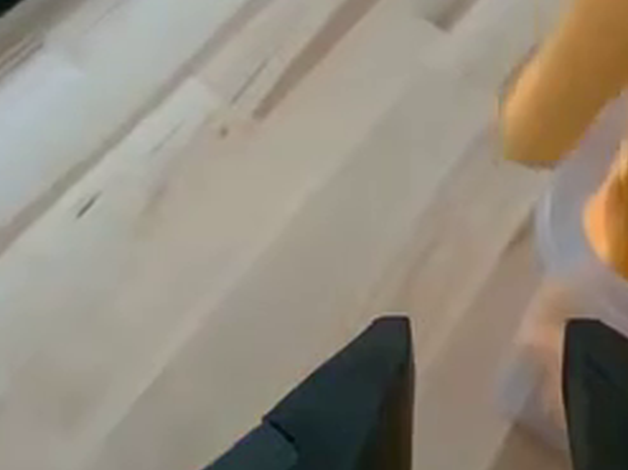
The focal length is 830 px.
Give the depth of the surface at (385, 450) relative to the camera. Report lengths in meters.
0.074 m
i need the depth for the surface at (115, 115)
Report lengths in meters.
0.413 m
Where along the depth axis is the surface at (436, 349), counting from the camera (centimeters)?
36.4 cm
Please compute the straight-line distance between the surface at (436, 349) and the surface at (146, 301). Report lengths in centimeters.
12.8 cm
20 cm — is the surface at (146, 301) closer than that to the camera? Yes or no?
no
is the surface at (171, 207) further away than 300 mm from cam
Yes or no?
yes
